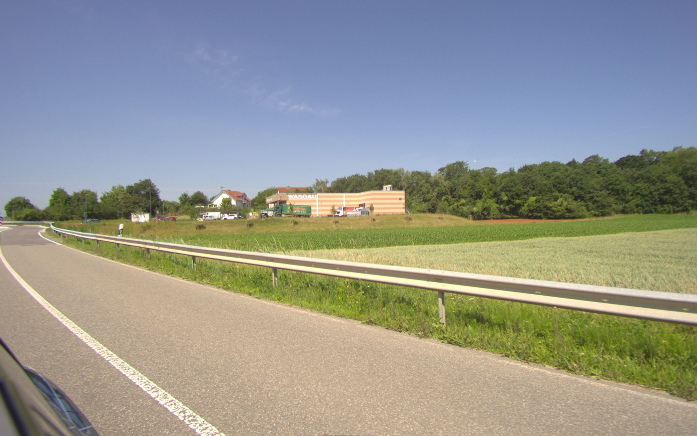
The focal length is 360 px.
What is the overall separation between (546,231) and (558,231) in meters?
2.02

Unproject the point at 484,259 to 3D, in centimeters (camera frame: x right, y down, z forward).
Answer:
(696, 204, 1780)

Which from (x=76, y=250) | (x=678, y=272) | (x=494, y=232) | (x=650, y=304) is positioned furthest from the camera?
(x=494, y=232)

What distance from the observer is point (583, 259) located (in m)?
17.5

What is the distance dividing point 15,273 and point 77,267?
5.41ft

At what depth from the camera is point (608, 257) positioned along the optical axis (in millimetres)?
18592

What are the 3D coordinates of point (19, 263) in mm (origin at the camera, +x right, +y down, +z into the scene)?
(-12044, 1706, 13481)

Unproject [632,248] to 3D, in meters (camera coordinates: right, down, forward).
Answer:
(16.76, 1.80, 20.95)

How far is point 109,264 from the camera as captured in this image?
13.4m

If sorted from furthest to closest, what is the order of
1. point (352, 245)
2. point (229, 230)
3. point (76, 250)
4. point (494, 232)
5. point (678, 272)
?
point (229, 230), point (494, 232), point (352, 245), point (76, 250), point (678, 272)

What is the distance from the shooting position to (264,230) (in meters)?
78.7

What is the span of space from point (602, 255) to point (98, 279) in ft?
73.6

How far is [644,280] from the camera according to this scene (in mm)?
10931

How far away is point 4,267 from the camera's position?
12323 mm

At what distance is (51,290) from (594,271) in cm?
1602

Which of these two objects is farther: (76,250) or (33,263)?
(76,250)

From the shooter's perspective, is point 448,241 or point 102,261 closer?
point 102,261

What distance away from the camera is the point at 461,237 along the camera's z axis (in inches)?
1807

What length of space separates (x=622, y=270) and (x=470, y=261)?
584 cm

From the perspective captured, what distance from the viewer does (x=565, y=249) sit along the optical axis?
73.0 ft

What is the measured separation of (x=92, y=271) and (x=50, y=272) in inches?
44.9

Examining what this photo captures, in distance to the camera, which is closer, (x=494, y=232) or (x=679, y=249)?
(x=679, y=249)

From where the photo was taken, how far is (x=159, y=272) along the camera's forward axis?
11.2 m
